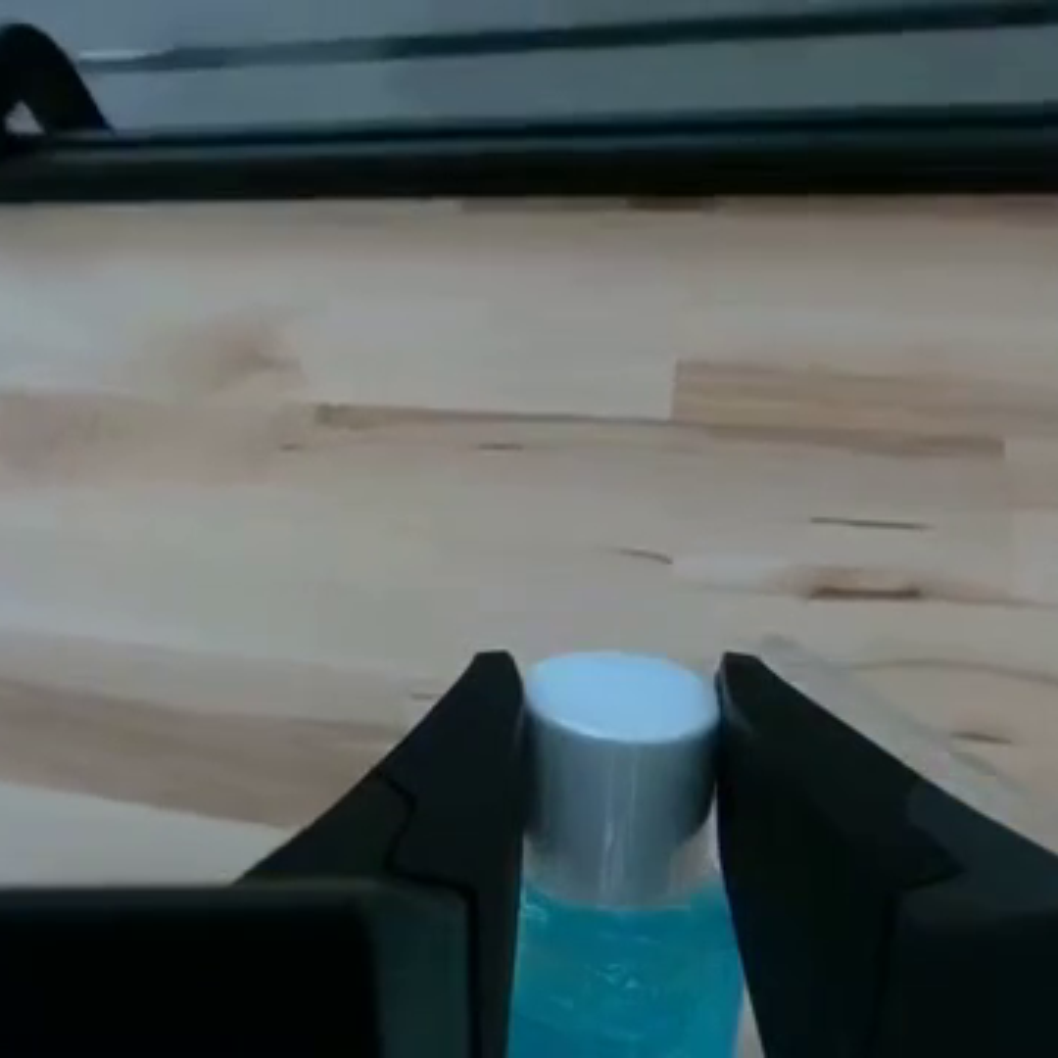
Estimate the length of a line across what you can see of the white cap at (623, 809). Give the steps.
Real size ≈ 2.6 cm
Opposite edges: (623, 653), (623, 903)
Size in the image = 903 − 653 = 250 px
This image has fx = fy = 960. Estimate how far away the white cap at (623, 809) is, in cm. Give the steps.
Distance = focal length × real size ÷ size in the image = 960 × 2.6 ÷ 250 = 10.0 cm
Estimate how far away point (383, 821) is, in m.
0.07
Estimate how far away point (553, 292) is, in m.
0.32
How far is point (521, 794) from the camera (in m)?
0.09
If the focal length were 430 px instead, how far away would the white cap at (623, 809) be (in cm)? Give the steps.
Distance = focal length × real size ÷ size in the image = 430 × 2.6 ÷ 250 = 4.5 cm
